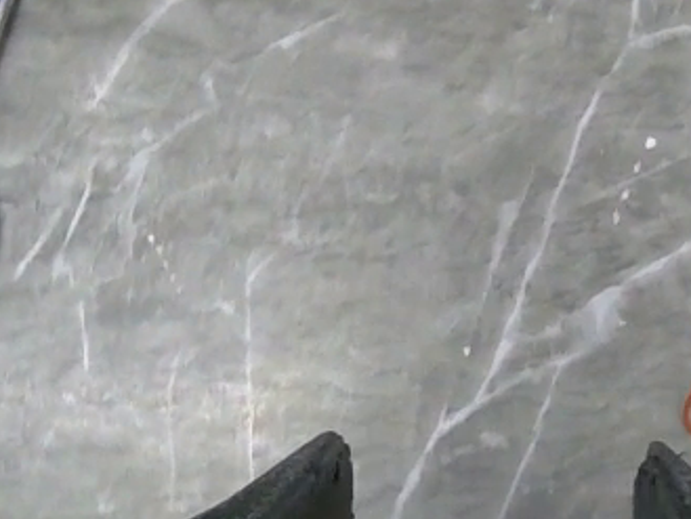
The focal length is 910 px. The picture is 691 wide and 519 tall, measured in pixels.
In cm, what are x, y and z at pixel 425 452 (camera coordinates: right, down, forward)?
(2.5, 6.0, 27.8)

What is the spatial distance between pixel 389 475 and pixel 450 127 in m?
0.114

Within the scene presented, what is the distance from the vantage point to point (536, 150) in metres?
0.299

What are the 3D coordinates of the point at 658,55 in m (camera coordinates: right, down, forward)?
(0.108, -0.071, 0.306)

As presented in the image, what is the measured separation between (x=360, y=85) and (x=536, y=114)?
0.058 metres

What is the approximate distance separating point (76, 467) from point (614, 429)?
6.39 inches

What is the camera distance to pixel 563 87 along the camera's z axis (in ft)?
0.995

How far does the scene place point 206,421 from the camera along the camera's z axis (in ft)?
0.922

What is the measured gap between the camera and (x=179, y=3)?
30.9 cm

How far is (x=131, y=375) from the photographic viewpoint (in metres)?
0.284

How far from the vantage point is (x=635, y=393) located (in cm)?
28.1

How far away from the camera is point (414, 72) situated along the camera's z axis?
304mm

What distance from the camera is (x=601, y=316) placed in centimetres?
28.7

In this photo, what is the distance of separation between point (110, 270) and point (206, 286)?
0.028 m

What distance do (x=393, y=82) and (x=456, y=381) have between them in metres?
0.099

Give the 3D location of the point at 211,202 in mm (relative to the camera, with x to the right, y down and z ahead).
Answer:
(-39, -17, 295)

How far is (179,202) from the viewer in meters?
0.295

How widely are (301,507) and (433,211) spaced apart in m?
0.189
